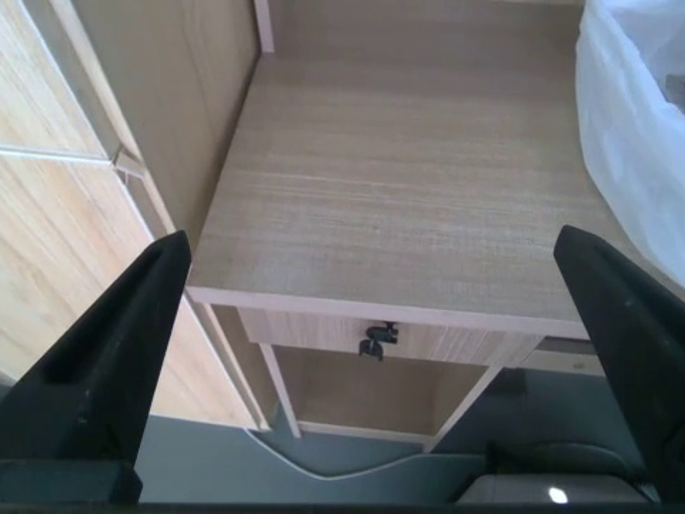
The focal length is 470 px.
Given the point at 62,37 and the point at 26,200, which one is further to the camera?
the point at 26,200

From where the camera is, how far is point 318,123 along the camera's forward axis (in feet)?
1.647

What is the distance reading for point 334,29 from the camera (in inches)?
23.73

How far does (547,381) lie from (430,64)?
0.837m

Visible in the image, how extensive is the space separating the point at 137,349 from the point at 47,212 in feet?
1.146

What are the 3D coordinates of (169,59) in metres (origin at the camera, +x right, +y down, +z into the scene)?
(-0.133, -0.151, 0.361)

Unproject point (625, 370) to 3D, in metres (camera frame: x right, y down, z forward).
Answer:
(0.059, 0.024, 0.101)

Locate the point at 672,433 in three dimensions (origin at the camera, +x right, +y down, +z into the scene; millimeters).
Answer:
(59, 32, 87)

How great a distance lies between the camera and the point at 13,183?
349 mm

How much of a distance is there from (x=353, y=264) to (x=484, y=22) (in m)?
0.416

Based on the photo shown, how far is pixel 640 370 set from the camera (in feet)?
0.315

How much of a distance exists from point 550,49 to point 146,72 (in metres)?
0.482

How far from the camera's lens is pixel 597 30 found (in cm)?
42.6

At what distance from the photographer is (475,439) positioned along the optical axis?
40.56 inches

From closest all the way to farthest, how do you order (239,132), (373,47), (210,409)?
(239,132), (373,47), (210,409)

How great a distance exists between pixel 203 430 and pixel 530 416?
72.0 centimetres

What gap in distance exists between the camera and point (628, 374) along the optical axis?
0.100 m

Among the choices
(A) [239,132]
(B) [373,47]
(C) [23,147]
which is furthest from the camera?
(B) [373,47]

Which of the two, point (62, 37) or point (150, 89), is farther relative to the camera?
point (150, 89)

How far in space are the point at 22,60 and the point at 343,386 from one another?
2.614 ft

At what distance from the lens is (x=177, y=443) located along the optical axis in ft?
3.298

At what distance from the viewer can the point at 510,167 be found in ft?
1.553

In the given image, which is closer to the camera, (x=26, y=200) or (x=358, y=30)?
(x=26, y=200)
